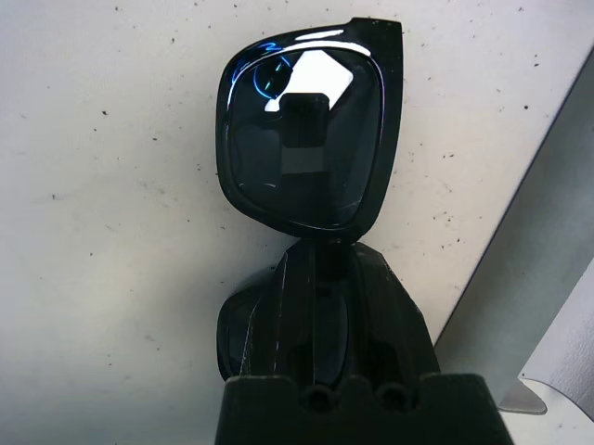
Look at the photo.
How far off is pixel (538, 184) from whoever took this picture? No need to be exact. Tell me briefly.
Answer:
Estimated at 130 mm.
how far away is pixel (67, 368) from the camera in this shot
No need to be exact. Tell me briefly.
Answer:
Maybe 140 mm.
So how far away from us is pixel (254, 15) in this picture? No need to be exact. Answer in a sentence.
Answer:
The camera is 105 mm from pixel (254, 15).
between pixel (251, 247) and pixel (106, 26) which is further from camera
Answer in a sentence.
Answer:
The more distant is pixel (251, 247).
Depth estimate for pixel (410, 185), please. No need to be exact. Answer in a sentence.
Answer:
It's roughly 134 mm from the lens.
